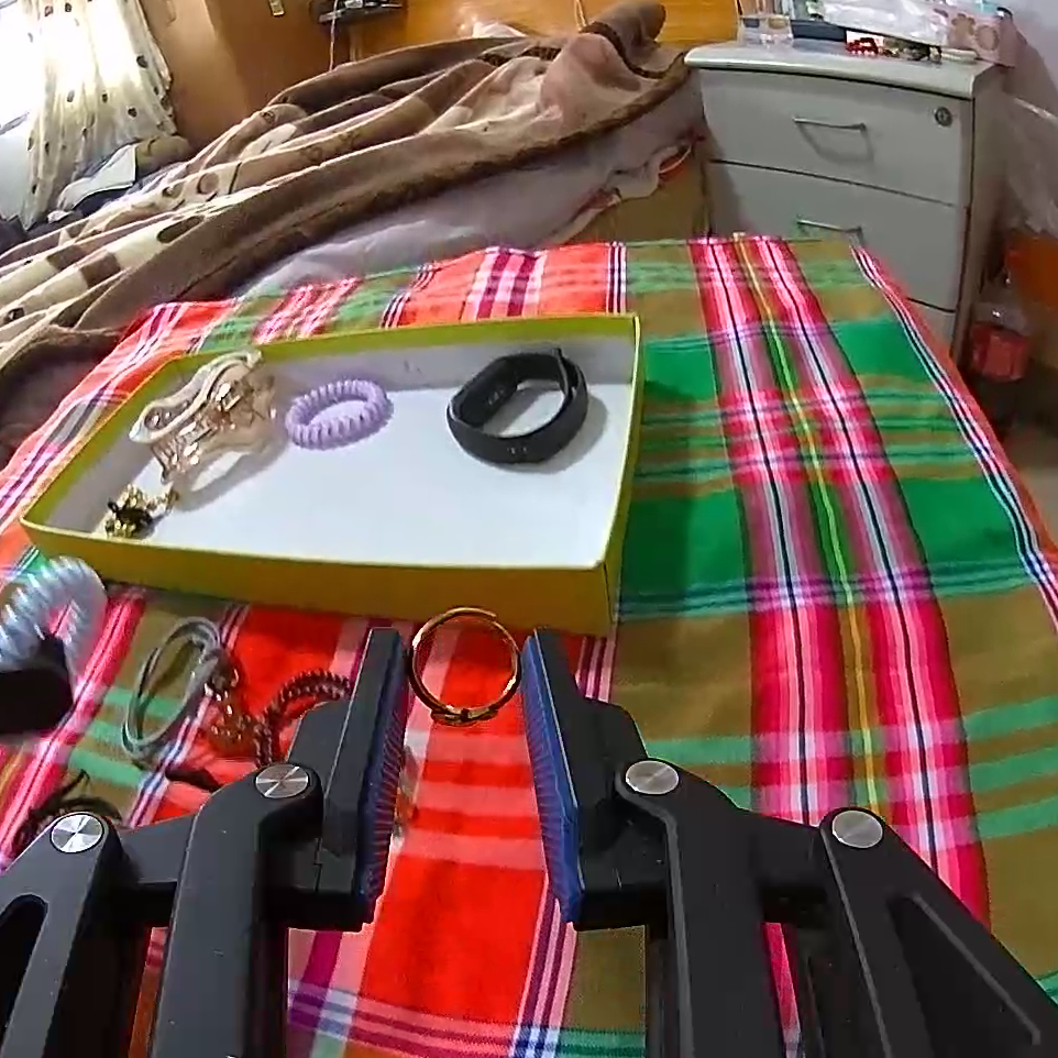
1. Give me the width of the black wristband at <491, 390>, please. (Unit: m) Tell me briefly.
A grasp on the black wristband at <491, 390> requires a jaw opening of about 0.060 m.
2. Please tell me the depth of the plaid cloth at <850, 618> as seen from the camera. (Unit: m) Tell me briefly.
The plaid cloth at <850, 618> has a depth from the camera of 0.184 m.
3. Please tell me the depth of the black wristband at <491, 390> as seen from the camera. (Unit: m) Tell me briefly.
The depth of the black wristband at <491, 390> is 0.304 m.
